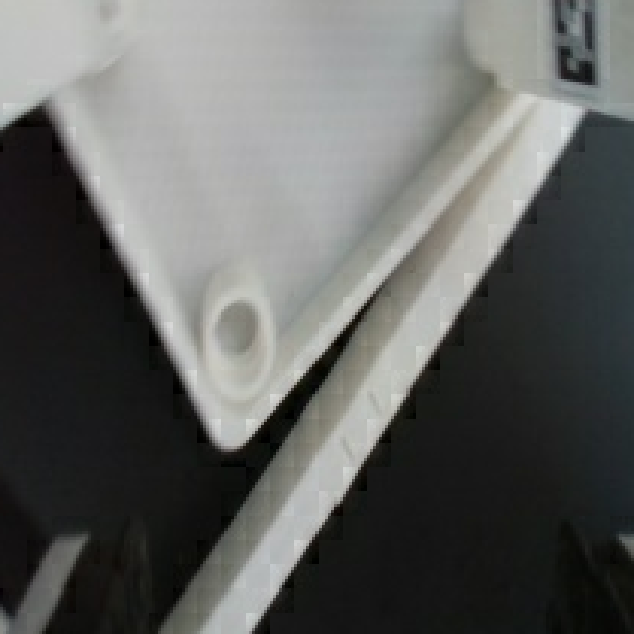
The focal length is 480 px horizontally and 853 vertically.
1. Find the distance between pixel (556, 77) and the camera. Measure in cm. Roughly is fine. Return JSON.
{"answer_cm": 19}
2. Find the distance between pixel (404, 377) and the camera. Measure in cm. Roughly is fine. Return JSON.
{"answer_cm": 25}
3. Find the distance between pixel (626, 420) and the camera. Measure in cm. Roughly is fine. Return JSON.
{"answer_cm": 33}
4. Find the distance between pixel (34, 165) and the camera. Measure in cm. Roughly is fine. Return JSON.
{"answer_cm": 21}
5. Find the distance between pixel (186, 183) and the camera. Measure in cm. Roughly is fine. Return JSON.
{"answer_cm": 23}
